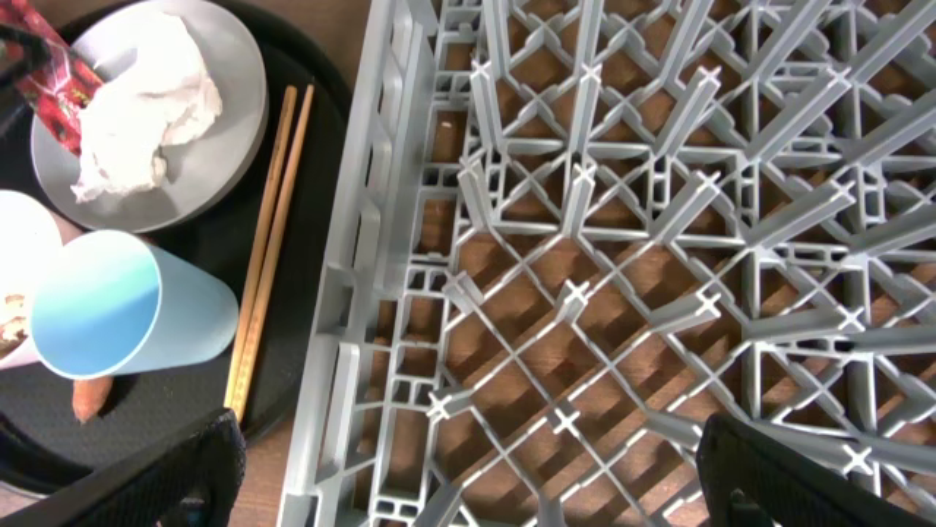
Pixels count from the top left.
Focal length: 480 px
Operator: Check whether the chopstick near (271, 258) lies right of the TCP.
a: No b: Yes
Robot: a
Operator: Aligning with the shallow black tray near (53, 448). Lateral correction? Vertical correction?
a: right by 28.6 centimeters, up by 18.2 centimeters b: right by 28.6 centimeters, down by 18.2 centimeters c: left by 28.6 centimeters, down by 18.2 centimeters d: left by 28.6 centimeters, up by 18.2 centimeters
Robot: c
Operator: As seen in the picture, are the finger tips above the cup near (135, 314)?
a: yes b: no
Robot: b
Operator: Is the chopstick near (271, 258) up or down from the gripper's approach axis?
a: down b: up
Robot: a
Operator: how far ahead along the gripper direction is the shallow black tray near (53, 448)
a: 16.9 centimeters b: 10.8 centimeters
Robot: a
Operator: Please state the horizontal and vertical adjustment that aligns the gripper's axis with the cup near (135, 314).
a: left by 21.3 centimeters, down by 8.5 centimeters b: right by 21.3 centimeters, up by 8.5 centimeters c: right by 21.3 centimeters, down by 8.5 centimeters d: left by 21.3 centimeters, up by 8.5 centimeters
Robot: a
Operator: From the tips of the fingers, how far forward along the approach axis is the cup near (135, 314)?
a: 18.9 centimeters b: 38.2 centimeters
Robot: a
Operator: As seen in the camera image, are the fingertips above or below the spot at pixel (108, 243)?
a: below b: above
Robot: a
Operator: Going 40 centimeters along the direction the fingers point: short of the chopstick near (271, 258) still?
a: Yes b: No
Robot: b
